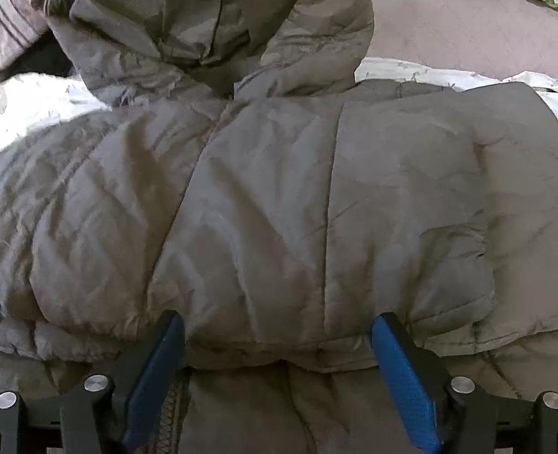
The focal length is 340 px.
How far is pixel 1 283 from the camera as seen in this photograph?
0.123m

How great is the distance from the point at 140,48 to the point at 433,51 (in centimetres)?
33.2

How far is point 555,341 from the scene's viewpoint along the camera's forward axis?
10.8 cm

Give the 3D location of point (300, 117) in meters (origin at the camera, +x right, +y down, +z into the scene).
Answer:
(0.011, -0.057, 0.170)

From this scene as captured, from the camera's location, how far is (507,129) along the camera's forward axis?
0.167 metres

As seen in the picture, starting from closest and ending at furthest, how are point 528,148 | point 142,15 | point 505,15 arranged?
point 528,148 < point 142,15 < point 505,15

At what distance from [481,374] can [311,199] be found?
0.107m

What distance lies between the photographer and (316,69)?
26.9cm

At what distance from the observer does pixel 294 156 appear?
0.155 meters

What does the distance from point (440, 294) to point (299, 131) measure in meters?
0.102

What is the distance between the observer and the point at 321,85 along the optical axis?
27.5 centimetres

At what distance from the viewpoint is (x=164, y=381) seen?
0.281ft

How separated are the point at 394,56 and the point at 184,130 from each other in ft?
0.985

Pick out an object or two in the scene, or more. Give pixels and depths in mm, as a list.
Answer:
- jacket (283, 190): 147 mm

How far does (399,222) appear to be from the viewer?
121 mm

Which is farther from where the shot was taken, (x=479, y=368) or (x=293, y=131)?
(x=293, y=131)

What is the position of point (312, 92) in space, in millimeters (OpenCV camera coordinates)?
(29, -117, 274)

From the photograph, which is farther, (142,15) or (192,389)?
(142,15)
